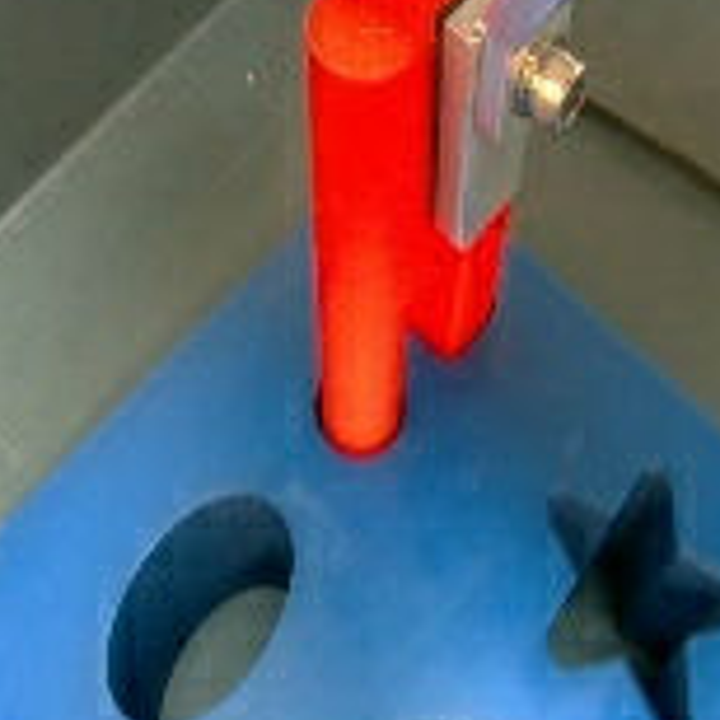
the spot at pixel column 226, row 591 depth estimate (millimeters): 209
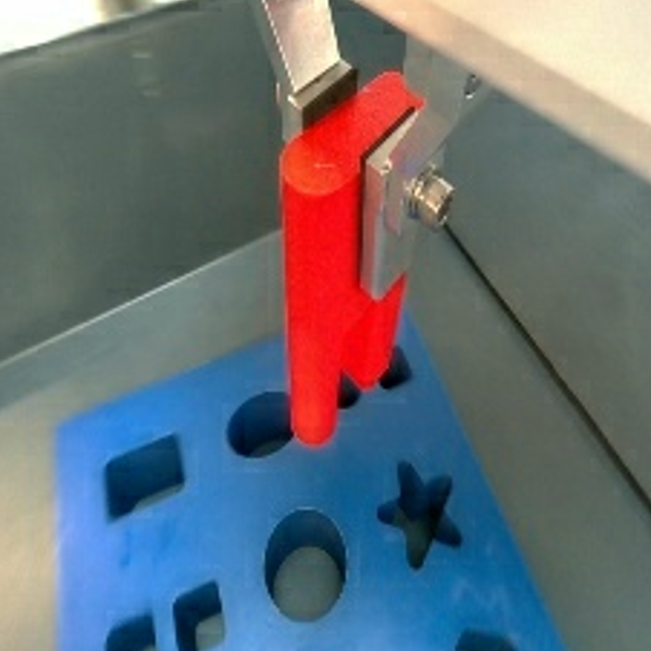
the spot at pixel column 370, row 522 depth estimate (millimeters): 241
